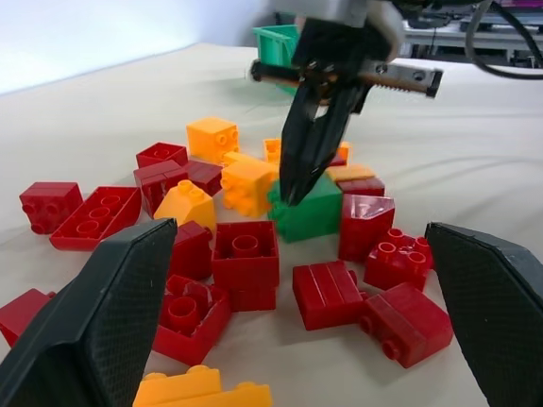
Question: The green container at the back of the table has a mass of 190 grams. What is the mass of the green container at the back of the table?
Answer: 190 grams

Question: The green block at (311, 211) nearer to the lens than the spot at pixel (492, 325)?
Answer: no

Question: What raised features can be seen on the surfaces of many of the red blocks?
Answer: Many of the red blocks have round, raised studs.

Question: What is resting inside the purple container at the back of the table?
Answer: The container at the back of the table is green rather than purple, and its contents cannot be clearly seen.

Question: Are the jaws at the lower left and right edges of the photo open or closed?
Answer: The jaws are open, with a wide gap between them.

